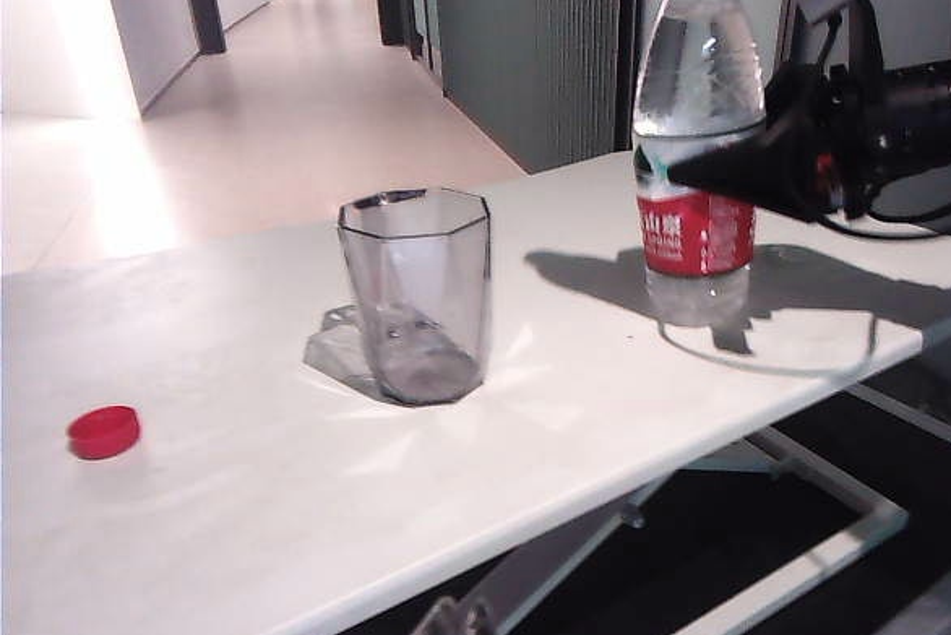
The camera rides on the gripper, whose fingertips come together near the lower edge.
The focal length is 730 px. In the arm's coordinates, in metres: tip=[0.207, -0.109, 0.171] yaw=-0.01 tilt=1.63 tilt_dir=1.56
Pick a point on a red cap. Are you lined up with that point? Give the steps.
Red cap: pixel (104, 429)
Spot straight below the gripper: below the picture
Gap right in the picture ≈ -0.219 m
Gap up in the picture ≈ 0.249 m
Picture right, in the arm's axes = (cos(yaw), sin(yaw)) = (cos(-0.01), sin(-0.01)) = (1.000, -0.010)
Picture up, in the arm's axes = (-sin(yaw), cos(yaw)) = (0.010, 1.000)
Move = gap right × picture right + gap up × picture up = -0.219 × (1.000, -0.010) + 0.249 × (0.010, 1.000) = (-0.217, 0.251) m
New position = tip + move = (0.207, -0.109) + (-0.217, 0.251) = (-0.010, 0.142) m
Length of the move = √((-0.217)² + 0.251²) = 0.332 m
Lined up (within 0.02 m)? 0.332 ≥ 0.02, so no
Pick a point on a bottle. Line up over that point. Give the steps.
Bottle: pixel (697, 239)
Spot straight below the gripper: below the picture
Gap right in the picture ≈ 0.100 m
Gap up in the picture ≈ 0.366 m
Picture right, in the arm's axes = (cos(yaw), sin(yaw)) = (cos(-0.01), sin(-0.01)) = (1.000, -0.010)
Picture up, in the arm's axes = (-sin(yaw), cos(yaw)) = (0.010, 1.000)
Move = gap right × picture right + gap up × picture up = 0.100 × (1.000, -0.010) + 0.366 × (0.010, 1.000) = (0.104, 0.365) m
New position = tip + move = (0.207, -0.109) + (0.104, 0.365) = (0.311, 0.256) m
Length of the move = √(0.104² + 0.365²) = 0.380 m
Lined up before moving (within 0.02 m)? 0.380 ≥ 0.02, so no
